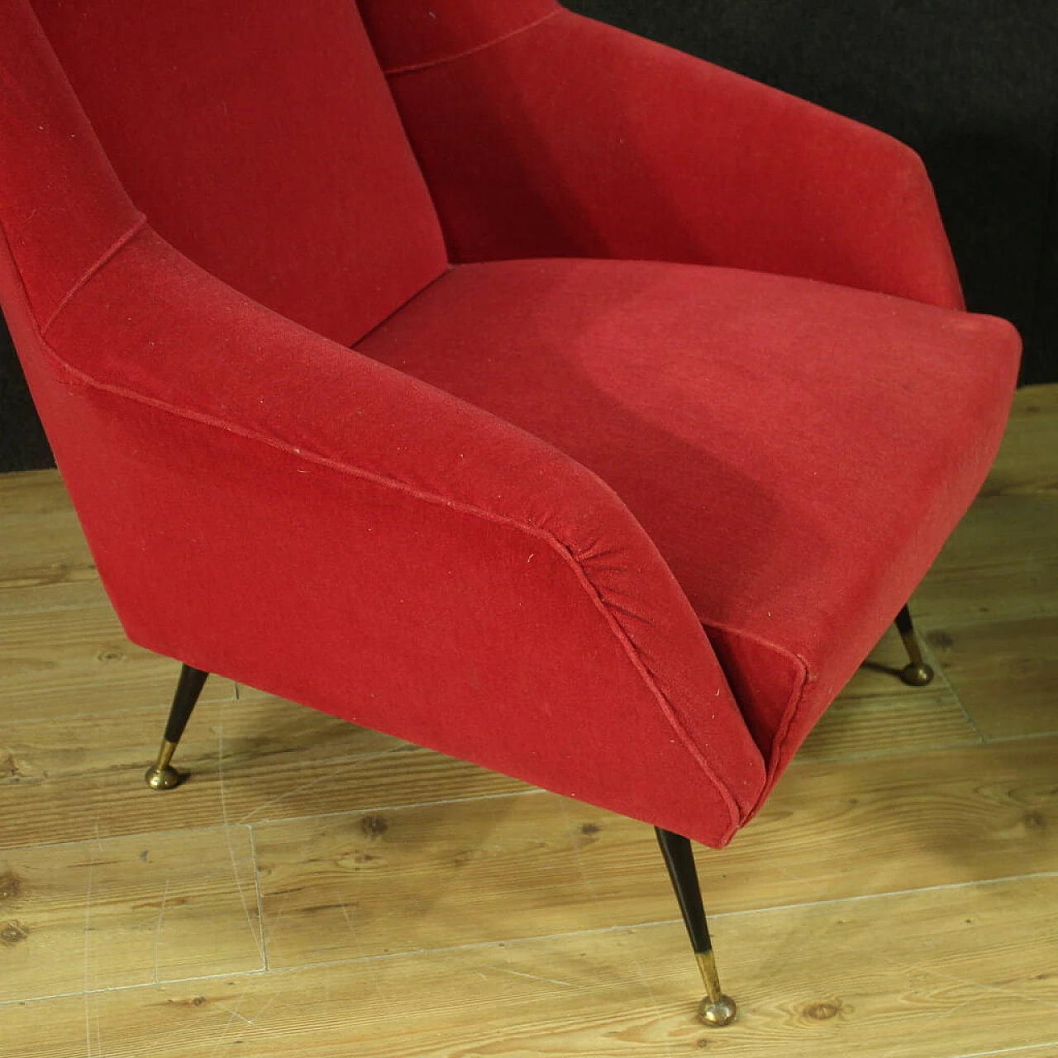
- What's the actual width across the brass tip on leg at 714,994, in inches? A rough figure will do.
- 1 in, roughly.
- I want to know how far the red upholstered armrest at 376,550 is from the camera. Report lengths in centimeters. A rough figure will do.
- 147 cm from the camera.
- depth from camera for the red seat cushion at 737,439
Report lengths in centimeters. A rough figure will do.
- Depth: 164 cm.
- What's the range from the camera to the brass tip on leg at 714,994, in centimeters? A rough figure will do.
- Estimated at 169 cm.
